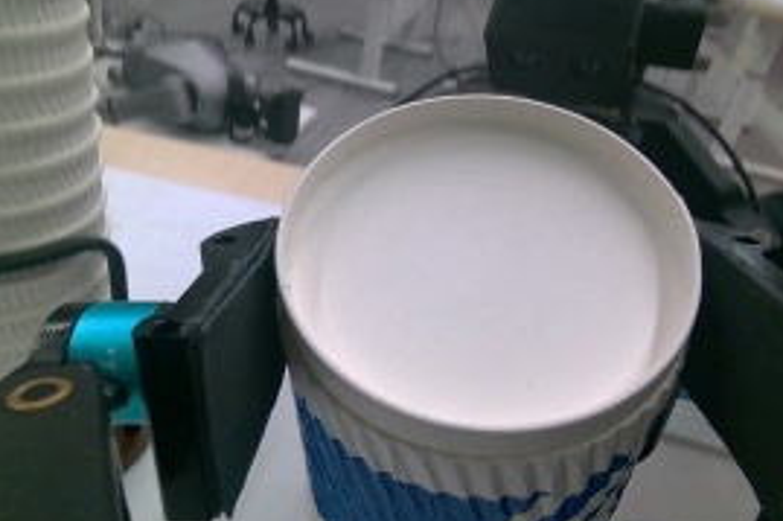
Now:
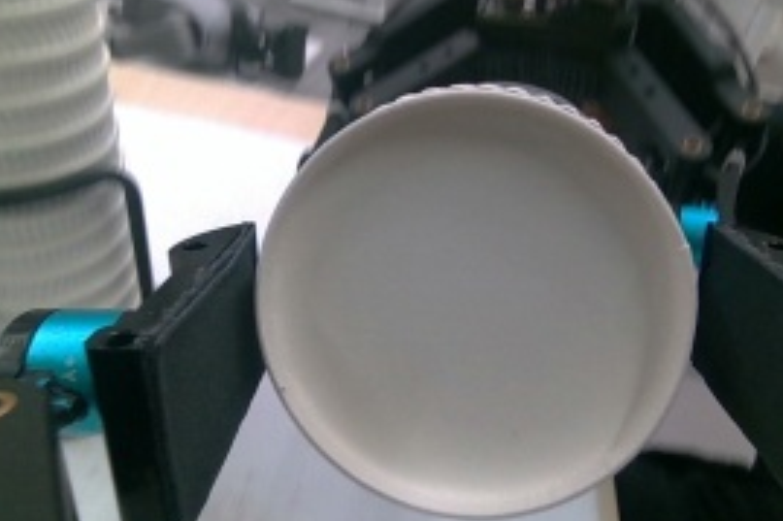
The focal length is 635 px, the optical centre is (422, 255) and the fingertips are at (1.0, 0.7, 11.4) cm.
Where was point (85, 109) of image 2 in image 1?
[73, 177]
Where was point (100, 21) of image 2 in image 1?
[94, 93]
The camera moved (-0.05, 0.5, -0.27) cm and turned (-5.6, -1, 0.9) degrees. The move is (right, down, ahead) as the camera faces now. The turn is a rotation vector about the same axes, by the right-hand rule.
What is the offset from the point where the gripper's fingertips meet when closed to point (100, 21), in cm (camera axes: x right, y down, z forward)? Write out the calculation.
Same point in image 1: (94, 93)
Lens distortion: small
Corrected for the turn = (94, 93) rotated by (5.6, 1, -0.9) degrees = (95, 32)
Parallax in y = 32 - 21 = 11 px
Pixels from centre = 32 - 255 = -223 px
Depth = (focal length * move down - pixels from centre * move ahead) / parallax = (635 * 0.5 - (-223) * (-0.27)) / 11 = (317.5 - 60.21) / 11 = 257.29 / 11 = 23.4 cm
Right of the camera = (x - centre x) * depth / focal length = (100 - 422) * 23.4 / 635 = -11.9 cm
Down from the camera = (y - centre y) * depth / focal length = (21 - 255) * 23.4 / 635 = -8.6 cm
From the fingertips = (right, down, depth) - fingertips = (-11.9, -8.6, 23.4) - (1.0, 0.7, 11.4) = (-12.9, -9.3, 12.0) cm
Is that point where the fingertips would close? no
